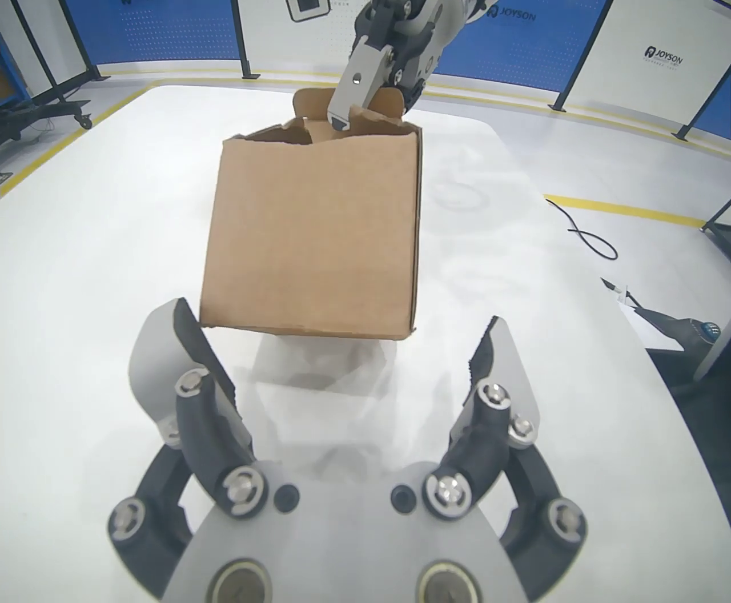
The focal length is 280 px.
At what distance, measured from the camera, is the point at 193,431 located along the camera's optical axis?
0.07m

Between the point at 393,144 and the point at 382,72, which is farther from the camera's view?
the point at 382,72

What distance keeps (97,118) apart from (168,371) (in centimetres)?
286.8

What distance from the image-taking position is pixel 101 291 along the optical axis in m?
0.19

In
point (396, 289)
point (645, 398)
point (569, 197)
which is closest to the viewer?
point (396, 289)

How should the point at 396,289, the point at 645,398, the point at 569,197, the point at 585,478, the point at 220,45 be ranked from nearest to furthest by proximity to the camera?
1. the point at 396,289
2. the point at 585,478
3. the point at 645,398
4. the point at 569,197
5. the point at 220,45

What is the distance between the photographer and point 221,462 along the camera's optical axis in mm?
63

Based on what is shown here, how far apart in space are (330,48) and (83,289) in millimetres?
3037

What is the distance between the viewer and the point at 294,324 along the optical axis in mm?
96

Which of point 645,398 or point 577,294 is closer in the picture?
point 645,398

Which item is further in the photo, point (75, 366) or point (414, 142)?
point (75, 366)

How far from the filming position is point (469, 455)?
0.220ft

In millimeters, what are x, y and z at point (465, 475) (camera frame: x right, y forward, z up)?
(28, 63, -40)

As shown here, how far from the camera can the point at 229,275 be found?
0.10m

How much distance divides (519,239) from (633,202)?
80.05 inches

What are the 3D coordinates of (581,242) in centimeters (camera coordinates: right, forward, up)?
(109.9, 124.4, 30.2)

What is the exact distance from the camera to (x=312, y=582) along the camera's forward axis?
0.04m

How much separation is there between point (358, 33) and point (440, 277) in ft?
0.57

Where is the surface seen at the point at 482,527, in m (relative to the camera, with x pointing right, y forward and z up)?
(0.027, 0.052, -0.044)

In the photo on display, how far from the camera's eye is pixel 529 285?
0.763 ft

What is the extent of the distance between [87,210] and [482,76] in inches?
129.57

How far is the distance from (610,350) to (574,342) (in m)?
0.03

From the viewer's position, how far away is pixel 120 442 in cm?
13.2
